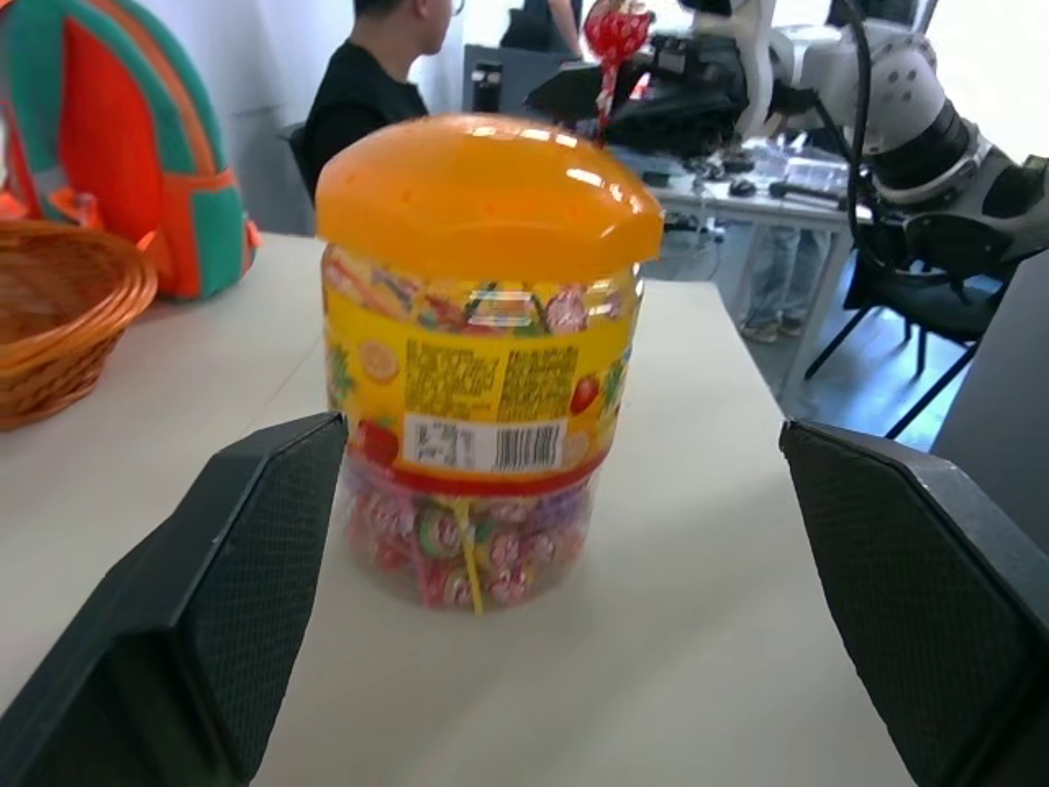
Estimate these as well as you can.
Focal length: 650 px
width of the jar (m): 0.125
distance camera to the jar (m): 0.231
